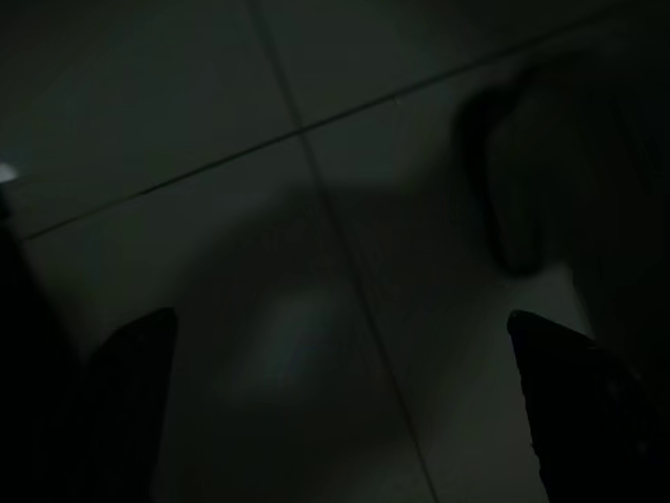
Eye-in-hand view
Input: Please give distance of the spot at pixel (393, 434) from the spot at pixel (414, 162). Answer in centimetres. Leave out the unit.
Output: 31.1
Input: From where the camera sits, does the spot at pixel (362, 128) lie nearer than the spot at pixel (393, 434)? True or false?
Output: true
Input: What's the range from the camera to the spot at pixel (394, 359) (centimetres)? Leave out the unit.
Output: 61.2
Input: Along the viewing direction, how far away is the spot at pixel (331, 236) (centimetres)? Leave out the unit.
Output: 57.8
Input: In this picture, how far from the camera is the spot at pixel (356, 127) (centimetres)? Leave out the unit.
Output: 54.5
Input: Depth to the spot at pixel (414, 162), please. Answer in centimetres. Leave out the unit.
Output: 54.7
